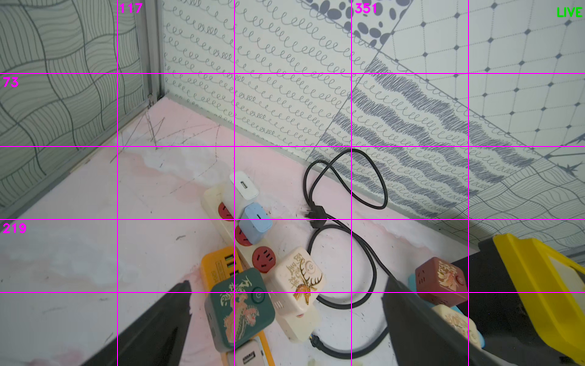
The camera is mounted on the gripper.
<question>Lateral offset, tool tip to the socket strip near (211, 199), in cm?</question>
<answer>12.6 cm left, roughly.</answer>
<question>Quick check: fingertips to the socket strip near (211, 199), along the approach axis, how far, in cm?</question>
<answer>Still 22.1 cm.</answer>
